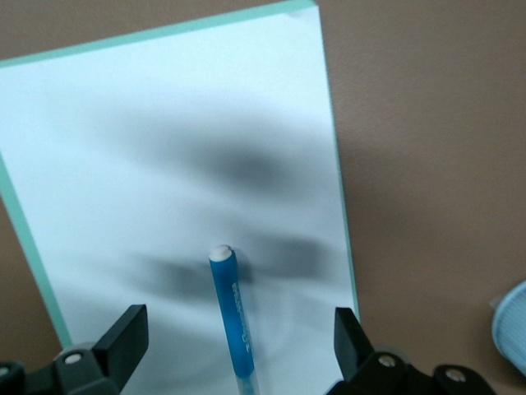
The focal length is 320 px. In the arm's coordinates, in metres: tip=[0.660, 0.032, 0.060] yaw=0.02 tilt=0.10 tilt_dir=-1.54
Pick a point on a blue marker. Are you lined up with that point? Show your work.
Blue marker: at (223, 263)
Where the gripper would land: (248, 266)
Error right in the image: about -0.015 m
Error up in the image: about 0.007 m
Image right, in the arm's axes = (cos(yaw), sin(yaw)) = (cos(0.02), sin(0.02)) = (1.000, 0.020)
Image up, in the arm's axes = (-sin(yaw), cos(yaw)) = (-0.020, 1.000)
Move = error right * image right + error up * image up = -0.015 * (1.000, 0.020) + 0.007 * (-0.020, 1.000) = (-0.015, 0.007) m
Target = tip + move = (0.660, 0.032) + (-0.015, 0.007) = (0.645, 0.039) m
Distance to move = sqrt((-0.015)^2 + 0.007^2) = 0.017 m
Lined up (within 0.02 m)? 0.017 < 0.02, so yes
